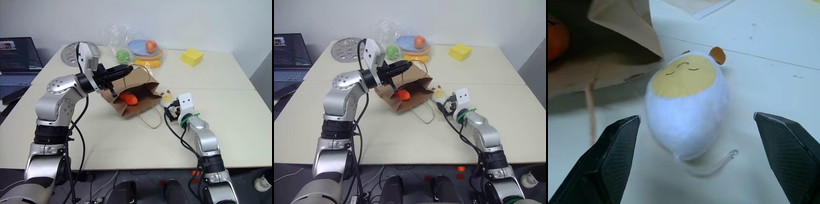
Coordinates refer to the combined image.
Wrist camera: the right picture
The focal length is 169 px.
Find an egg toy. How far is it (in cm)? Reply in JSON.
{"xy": [686, 104], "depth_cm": 11.3}
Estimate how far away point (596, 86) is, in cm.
15.0
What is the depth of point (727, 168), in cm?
12.9
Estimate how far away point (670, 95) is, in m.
0.121
